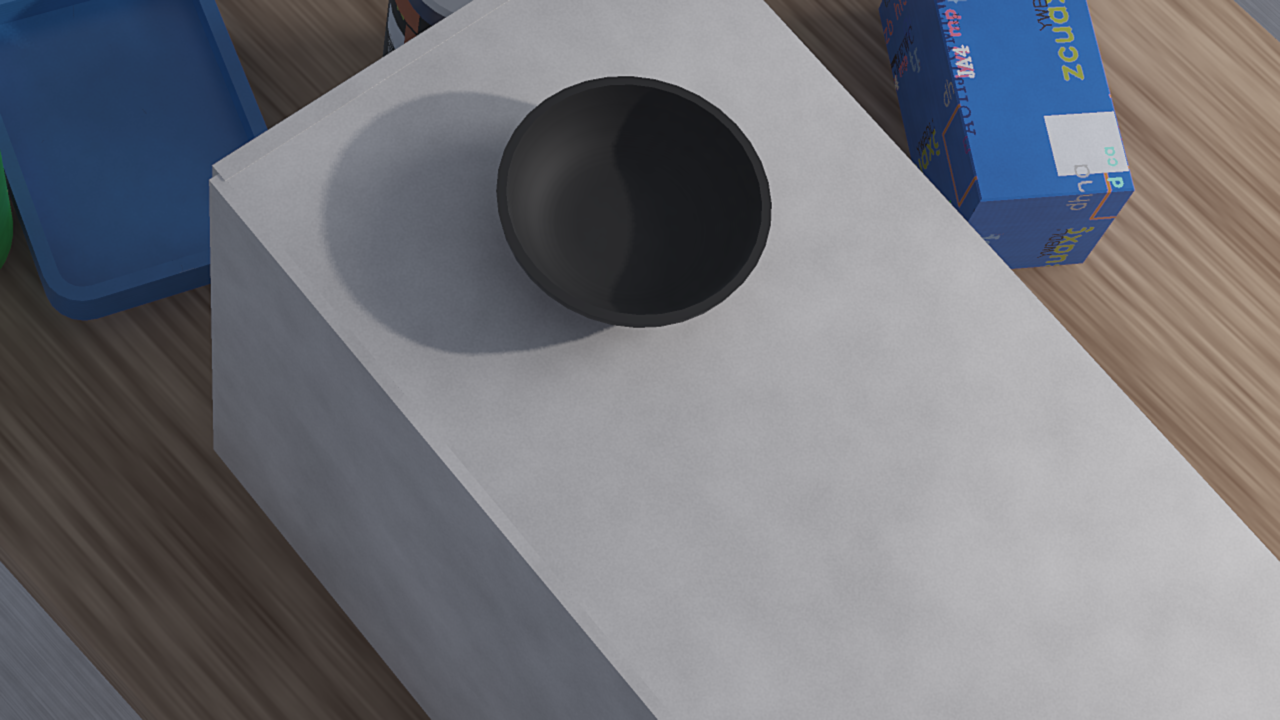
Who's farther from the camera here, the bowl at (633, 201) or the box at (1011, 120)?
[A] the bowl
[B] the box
B
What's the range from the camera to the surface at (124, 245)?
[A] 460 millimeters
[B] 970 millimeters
B
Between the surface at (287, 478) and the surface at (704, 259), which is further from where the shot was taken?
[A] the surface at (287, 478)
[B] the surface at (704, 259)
A
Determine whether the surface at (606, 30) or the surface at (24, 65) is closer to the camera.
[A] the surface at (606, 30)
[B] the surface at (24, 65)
A
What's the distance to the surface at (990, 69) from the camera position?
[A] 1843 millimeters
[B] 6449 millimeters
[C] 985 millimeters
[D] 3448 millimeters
C
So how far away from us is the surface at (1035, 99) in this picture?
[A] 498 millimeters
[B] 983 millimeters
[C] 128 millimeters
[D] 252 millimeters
B
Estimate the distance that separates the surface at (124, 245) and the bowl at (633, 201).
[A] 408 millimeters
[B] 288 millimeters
B
